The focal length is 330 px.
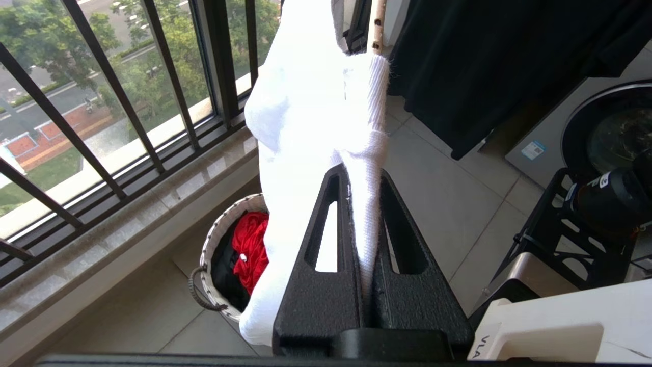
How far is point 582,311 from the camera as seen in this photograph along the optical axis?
0.275m

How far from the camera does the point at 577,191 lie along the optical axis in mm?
493

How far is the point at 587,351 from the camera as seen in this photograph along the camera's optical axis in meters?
0.274

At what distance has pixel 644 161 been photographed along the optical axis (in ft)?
1.396

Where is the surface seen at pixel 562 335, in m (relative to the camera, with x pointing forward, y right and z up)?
(0.288, 0.210, -0.130)

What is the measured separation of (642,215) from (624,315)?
27.4cm

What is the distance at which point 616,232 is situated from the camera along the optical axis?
0.461 meters

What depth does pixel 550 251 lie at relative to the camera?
1.517 ft

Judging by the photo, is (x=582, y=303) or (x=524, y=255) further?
(x=524, y=255)

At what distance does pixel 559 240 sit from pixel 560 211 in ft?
0.152

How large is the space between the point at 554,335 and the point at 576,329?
26 millimetres

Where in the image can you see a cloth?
(252, 250)

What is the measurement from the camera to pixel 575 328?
27.4 cm

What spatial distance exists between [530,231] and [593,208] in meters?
0.091

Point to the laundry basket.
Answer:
[213,240]

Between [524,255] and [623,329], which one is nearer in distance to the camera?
[623,329]

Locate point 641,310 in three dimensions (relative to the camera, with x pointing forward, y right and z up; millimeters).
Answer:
(232, 225, -87)

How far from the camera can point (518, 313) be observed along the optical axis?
1.151 feet
